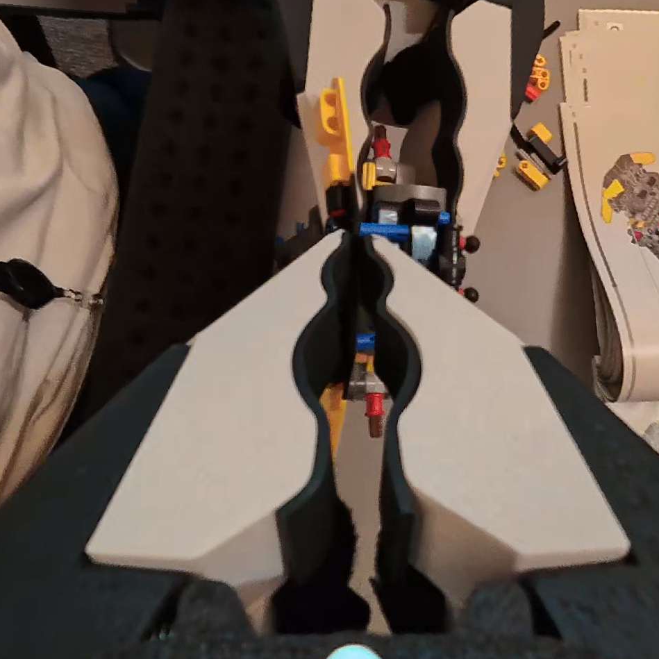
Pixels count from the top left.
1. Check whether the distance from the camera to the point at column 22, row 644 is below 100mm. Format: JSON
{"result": true}
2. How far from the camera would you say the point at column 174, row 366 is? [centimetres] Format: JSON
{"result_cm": 9.3}
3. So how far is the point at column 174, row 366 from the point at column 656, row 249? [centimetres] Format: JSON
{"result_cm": 36.4}
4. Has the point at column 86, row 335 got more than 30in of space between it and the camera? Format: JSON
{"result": false}
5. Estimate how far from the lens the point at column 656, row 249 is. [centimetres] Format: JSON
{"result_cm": 35.6}
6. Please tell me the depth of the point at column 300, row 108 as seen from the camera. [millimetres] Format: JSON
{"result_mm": 181}
